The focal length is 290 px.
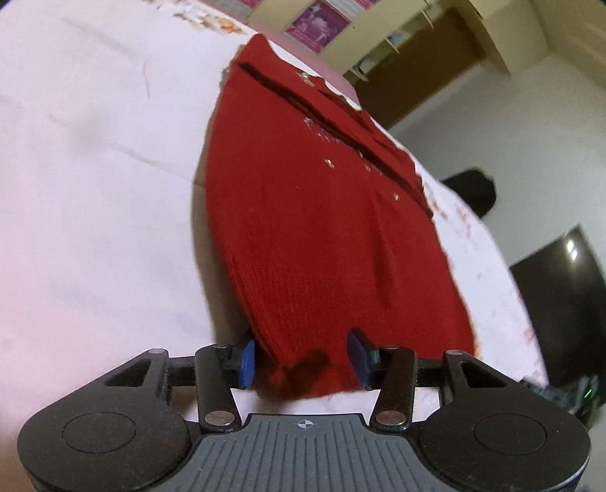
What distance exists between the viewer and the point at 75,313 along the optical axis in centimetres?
8.9

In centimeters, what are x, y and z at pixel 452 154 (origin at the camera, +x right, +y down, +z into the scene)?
(160.9, -101.6, 277.7)

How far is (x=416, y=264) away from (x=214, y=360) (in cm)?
29.9

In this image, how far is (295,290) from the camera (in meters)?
0.17

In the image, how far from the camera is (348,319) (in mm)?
193

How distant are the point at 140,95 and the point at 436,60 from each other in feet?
12.04

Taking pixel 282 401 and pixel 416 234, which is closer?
pixel 282 401

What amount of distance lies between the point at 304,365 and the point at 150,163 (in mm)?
146

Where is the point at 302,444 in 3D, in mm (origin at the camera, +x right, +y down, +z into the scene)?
(0, 44, 54)

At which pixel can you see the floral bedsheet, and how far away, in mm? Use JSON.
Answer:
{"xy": [91, 170], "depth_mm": 121}

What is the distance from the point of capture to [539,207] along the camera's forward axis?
6.077ft

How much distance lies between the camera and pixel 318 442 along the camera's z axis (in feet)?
0.18

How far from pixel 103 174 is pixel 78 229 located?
0.04 m

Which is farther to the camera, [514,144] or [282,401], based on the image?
[514,144]

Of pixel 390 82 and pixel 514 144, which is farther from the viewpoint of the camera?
pixel 390 82

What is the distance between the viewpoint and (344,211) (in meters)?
0.27

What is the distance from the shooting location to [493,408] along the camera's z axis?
0.187 ft

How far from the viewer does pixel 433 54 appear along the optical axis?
2.62 metres

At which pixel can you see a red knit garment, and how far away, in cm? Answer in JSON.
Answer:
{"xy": [317, 213], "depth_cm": 23.6}
